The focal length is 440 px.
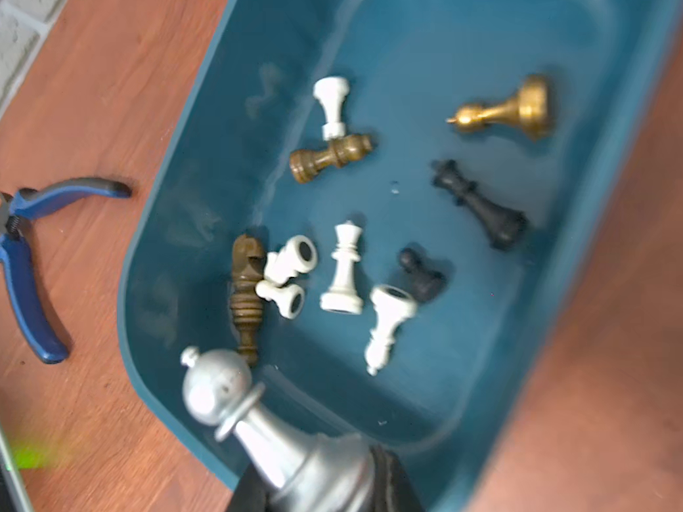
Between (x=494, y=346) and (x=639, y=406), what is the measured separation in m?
0.05

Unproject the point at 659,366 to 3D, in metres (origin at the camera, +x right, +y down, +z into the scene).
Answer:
(0.115, 0.037, 0.166)

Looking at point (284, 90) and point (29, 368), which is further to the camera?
point (29, 368)

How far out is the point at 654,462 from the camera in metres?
0.16

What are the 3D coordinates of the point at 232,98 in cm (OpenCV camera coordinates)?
(-5.4, -7.3, 21.2)

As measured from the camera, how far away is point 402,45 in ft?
0.71

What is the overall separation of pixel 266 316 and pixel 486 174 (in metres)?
0.12

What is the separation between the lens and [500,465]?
0.18 metres

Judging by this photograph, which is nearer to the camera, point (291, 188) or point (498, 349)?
point (498, 349)

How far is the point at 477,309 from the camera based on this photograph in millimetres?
190

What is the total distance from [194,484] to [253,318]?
0.09 metres

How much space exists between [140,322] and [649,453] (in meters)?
0.21

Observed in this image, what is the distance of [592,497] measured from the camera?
6.71 inches

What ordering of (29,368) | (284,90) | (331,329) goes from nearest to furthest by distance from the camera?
(331,329) < (284,90) < (29,368)

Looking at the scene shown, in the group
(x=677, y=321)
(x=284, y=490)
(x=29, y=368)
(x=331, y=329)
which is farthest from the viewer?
(x=29, y=368)

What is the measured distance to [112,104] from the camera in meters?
0.31

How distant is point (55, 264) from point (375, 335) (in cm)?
25.5

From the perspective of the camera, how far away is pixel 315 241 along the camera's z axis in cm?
22.2

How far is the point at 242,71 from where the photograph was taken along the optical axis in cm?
21.1

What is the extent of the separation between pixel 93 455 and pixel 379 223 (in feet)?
0.74

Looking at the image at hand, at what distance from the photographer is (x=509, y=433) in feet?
0.60

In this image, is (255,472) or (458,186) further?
(458,186)

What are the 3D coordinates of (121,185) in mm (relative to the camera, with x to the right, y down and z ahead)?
(-148, -45, 290)
